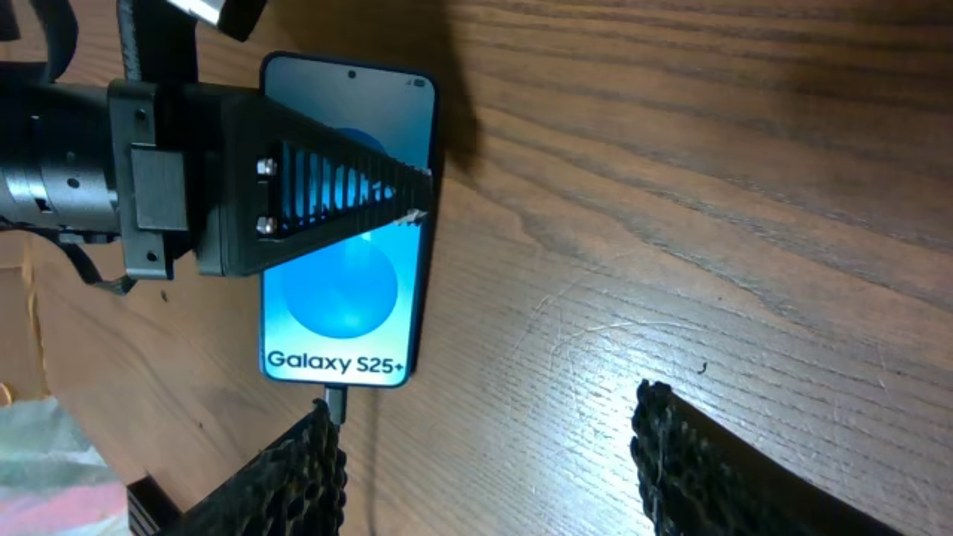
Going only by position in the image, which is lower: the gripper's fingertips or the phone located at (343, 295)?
The gripper's fingertips.
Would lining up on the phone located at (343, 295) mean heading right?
No.
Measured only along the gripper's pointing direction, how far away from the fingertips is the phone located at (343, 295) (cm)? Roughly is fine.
13 cm.
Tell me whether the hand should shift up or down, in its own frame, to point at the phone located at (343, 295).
Down.
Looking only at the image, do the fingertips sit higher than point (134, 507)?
Yes.
